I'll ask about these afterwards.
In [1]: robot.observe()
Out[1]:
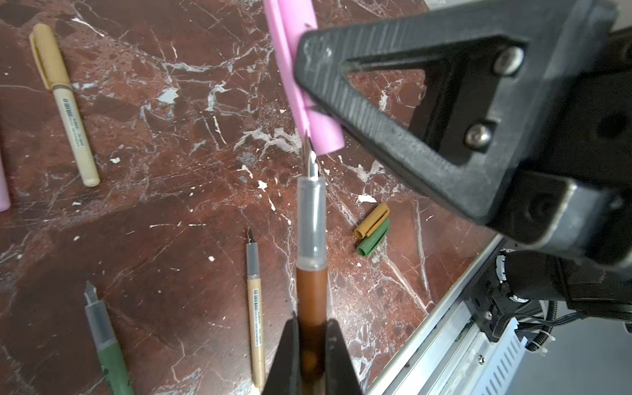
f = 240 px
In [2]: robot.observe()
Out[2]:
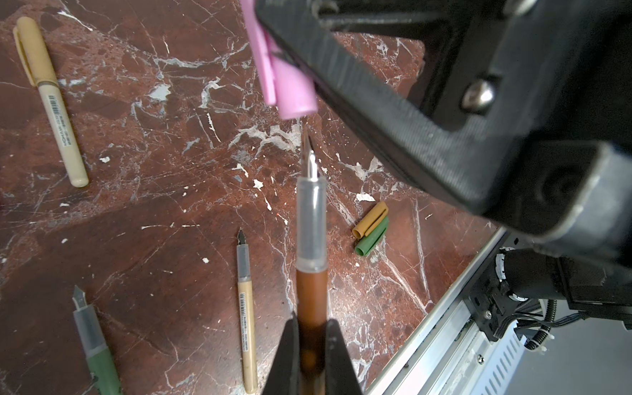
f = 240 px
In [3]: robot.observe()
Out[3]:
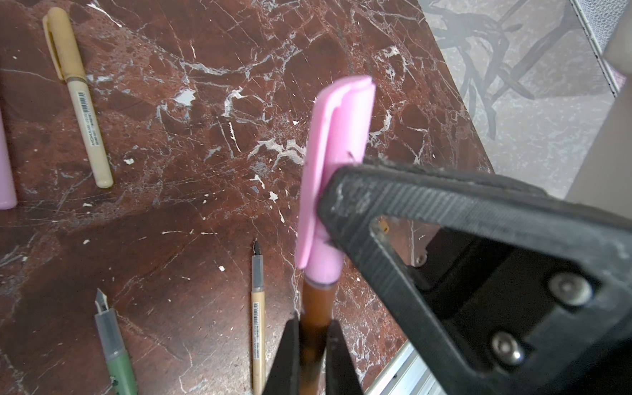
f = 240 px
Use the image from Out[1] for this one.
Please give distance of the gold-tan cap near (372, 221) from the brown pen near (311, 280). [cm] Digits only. 21.2
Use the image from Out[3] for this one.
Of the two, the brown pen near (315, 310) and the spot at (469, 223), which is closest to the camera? spot at (469, 223)
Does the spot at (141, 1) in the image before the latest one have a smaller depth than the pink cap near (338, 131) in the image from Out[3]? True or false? False
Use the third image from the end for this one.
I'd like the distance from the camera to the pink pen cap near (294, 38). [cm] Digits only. 8.0
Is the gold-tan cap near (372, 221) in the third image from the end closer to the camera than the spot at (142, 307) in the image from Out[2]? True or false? False
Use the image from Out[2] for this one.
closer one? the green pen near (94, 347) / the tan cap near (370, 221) green pen
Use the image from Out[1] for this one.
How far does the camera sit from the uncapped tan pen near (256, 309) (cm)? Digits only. 21.9
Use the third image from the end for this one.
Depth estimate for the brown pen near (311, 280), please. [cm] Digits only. 8.4
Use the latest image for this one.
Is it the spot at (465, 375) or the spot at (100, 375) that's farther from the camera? spot at (100, 375)
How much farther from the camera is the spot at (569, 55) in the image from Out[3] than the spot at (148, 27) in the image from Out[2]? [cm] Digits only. 21.3
